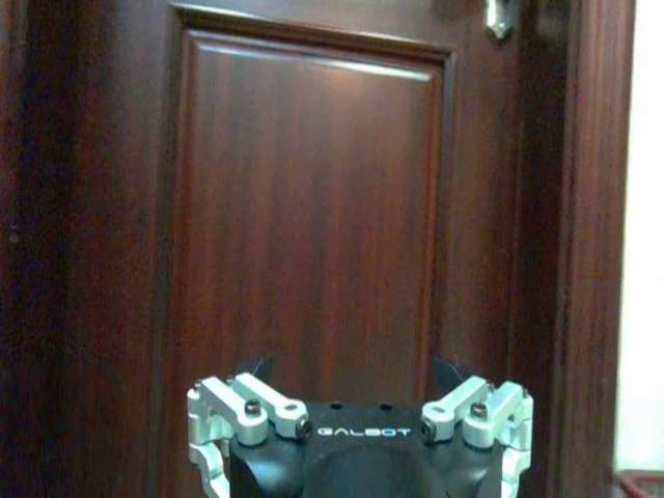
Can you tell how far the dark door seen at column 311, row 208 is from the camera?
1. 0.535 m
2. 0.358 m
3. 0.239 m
1
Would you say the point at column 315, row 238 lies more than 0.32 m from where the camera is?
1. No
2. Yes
2
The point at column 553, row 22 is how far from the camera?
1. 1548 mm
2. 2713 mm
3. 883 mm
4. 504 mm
4
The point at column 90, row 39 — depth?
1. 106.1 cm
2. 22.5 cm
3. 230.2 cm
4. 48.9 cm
4
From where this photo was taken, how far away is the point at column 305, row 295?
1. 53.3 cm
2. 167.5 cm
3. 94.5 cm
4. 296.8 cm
1
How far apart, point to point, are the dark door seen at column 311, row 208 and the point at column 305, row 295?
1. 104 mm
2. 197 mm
1
